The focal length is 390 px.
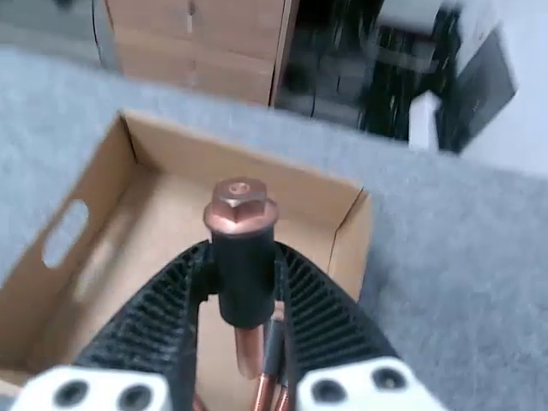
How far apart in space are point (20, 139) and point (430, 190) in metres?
0.36

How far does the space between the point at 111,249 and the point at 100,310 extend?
47 mm

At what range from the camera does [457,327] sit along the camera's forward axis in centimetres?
29.8

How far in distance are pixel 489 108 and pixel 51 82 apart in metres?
0.88

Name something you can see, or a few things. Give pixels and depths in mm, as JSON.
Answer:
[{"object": "held bolt", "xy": [242, 211], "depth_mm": 107}, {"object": "held sleeve", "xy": [243, 287], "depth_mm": 120}]

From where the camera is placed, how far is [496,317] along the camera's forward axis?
0.995ft

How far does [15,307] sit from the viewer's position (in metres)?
0.24

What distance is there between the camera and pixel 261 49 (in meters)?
0.92

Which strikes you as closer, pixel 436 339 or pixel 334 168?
pixel 436 339

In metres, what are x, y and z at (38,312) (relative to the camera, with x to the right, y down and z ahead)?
(-0.156, 0.071, 0.257)

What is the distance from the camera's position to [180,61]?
1.00m

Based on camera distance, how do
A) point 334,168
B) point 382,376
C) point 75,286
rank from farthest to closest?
1. point 334,168
2. point 75,286
3. point 382,376

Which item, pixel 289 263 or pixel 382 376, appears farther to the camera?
pixel 289 263

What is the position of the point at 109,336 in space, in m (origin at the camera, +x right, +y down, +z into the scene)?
(-0.037, 0.029, 0.088)

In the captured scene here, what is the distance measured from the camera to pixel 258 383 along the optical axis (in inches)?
10.43

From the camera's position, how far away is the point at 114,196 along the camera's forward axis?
0.31 m

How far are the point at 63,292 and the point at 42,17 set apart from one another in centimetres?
151.4

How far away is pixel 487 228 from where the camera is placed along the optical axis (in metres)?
0.34
